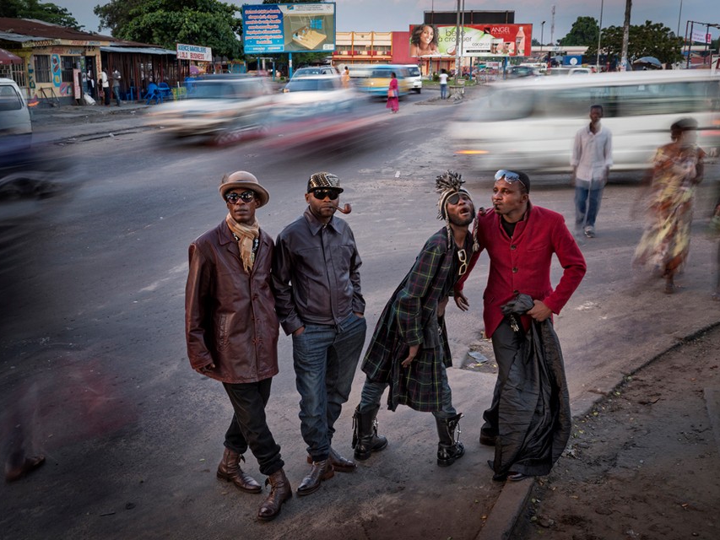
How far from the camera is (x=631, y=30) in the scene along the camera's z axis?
52551mm

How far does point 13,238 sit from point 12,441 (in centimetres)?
597

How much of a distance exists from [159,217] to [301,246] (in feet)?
23.9

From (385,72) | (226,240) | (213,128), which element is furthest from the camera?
(385,72)

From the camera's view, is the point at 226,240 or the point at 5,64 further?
the point at 5,64

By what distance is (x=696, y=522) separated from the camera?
3389mm

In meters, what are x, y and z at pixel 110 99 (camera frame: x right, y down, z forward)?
(-12.05, -8.25, 33.87)

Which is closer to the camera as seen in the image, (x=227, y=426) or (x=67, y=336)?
(x=227, y=426)

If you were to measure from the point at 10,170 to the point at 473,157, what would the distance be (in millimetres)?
7823

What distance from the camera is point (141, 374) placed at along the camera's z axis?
5.39 metres

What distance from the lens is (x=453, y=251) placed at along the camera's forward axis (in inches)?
146

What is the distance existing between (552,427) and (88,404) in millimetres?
3150

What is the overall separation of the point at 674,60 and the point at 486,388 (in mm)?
54028

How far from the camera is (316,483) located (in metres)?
3.83

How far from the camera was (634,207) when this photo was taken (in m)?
8.71

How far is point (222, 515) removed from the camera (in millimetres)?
3648

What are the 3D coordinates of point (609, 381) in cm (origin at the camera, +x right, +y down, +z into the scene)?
(179, 80, 497)

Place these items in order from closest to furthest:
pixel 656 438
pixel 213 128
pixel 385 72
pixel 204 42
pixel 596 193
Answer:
1. pixel 656 438
2. pixel 596 193
3. pixel 213 128
4. pixel 385 72
5. pixel 204 42

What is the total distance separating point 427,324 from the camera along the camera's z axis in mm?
3787

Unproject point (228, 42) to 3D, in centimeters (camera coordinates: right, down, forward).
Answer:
(-845, -1461, 4497)

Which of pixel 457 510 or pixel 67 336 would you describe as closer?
pixel 457 510

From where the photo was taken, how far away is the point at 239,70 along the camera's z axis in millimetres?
49345

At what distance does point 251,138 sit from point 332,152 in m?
2.26
